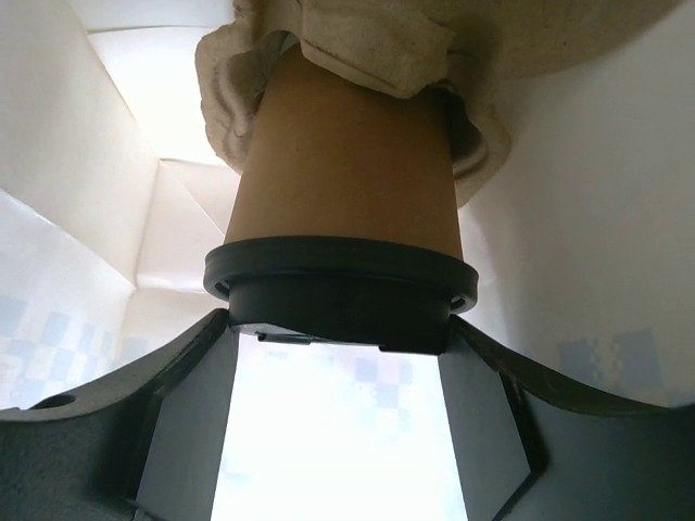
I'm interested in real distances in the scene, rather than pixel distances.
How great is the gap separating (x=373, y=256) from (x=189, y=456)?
64mm

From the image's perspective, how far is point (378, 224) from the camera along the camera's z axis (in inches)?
4.71

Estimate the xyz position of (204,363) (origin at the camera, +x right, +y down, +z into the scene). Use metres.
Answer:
(-0.036, 0.025, 0.106)

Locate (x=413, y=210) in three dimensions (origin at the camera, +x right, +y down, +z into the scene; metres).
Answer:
(0.019, -0.016, 0.126)

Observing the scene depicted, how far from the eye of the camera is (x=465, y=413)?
0.369ft

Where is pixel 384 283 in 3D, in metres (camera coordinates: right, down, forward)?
(0.010, 0.006, 0.115)

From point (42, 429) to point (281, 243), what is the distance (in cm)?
7.0

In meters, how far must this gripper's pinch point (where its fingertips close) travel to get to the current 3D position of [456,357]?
0.045

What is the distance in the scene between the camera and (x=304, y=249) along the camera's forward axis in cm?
11.1

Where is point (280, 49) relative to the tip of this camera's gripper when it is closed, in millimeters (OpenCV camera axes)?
(-22, -99, 11)

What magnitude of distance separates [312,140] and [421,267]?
0.053 m

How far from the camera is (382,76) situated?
0.137m

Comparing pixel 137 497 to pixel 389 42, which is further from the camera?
pixel 389 42

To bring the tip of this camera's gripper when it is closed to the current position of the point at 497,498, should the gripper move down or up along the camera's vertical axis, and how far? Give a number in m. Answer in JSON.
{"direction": "down", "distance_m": 0.032}

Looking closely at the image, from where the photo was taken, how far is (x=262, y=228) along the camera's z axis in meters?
0.125

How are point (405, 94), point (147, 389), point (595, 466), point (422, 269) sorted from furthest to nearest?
point (405, 94), point (422, 269), point (147, 389), point (595, 466)

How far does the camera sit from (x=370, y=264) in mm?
110

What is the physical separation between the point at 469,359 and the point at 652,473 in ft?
0.192

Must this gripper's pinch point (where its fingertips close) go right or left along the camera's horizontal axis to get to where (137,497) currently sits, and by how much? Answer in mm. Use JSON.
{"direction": "left", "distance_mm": 33}

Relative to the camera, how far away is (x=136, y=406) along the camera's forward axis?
0.072 m

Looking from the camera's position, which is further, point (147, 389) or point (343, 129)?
point (343, 129)

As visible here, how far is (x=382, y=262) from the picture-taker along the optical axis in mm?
111

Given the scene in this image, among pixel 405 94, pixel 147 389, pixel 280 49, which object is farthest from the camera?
pixel 280 49

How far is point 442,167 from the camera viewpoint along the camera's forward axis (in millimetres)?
144

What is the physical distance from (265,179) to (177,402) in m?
0.072

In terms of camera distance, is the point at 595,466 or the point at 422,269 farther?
the point at 422,269

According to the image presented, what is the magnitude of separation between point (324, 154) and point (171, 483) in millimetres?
93
